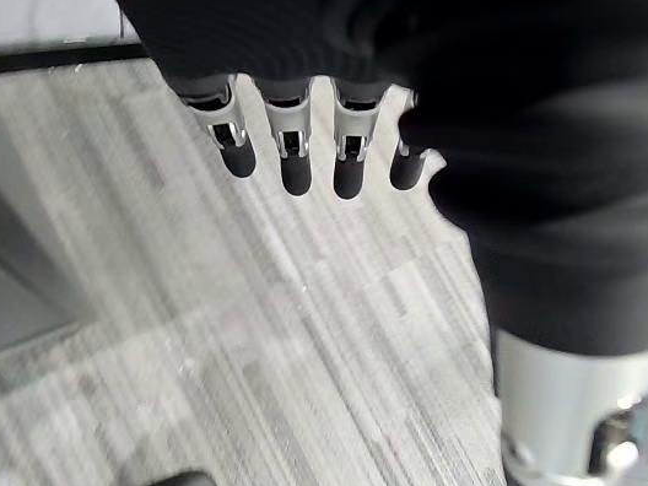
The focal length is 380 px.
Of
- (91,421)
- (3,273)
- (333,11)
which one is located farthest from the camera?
(91,421)

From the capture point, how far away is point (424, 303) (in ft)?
2.343

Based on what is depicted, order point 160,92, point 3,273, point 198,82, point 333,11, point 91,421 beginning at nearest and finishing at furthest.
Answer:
point 333,11 < point 198,82 < point 3,273 < point 91,421 < point 160,92

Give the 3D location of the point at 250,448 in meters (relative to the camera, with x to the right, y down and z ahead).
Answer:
(-0.103, 0.290, 0.537)

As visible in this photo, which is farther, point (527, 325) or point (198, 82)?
point (198, 82)

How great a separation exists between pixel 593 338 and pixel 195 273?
0.587m

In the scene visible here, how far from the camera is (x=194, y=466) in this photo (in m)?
0.508

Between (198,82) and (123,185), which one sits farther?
(123,185)

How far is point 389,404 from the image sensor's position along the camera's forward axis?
2.051 ft

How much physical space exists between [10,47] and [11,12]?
0.067m

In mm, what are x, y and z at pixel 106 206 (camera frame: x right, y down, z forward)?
(-330, -54, 587)

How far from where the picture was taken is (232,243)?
2.077 ft

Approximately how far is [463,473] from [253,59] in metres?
0.735

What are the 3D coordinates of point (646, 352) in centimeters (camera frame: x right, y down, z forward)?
(5.6, 1.9, 6.5)

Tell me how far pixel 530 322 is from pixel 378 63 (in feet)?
0.174

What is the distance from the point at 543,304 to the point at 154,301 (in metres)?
0.580

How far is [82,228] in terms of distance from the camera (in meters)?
0.566

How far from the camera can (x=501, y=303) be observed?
0.070m

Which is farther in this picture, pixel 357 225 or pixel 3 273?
pixel 357 225

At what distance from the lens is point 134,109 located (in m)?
0.652

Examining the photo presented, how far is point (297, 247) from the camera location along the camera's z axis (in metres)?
0.669

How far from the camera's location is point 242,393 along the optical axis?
0.557 m

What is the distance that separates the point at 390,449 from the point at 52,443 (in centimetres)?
46.6
